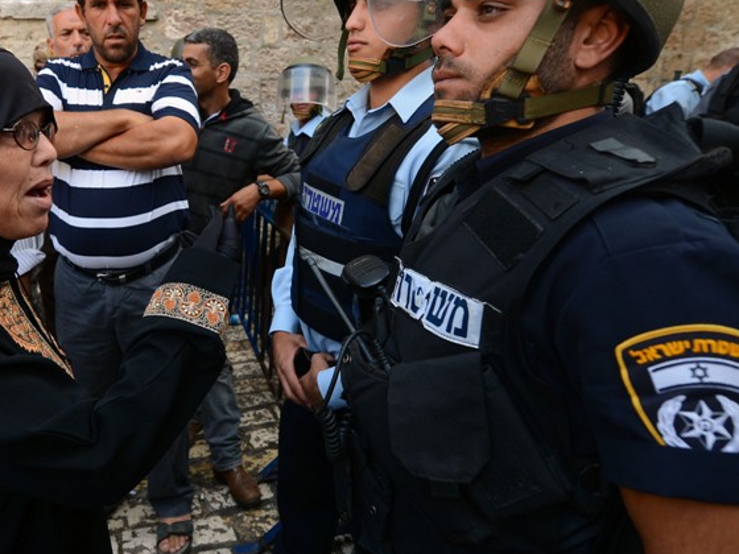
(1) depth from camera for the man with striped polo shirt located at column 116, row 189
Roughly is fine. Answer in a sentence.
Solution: The man with striped polo shirt located at column 116, row 189 has a depth from the camera of 171 centimeters.
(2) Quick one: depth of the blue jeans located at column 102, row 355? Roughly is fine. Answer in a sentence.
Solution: The blue jeans located at column 102, row 355 lies at roughly 186 centimeters from the camera.
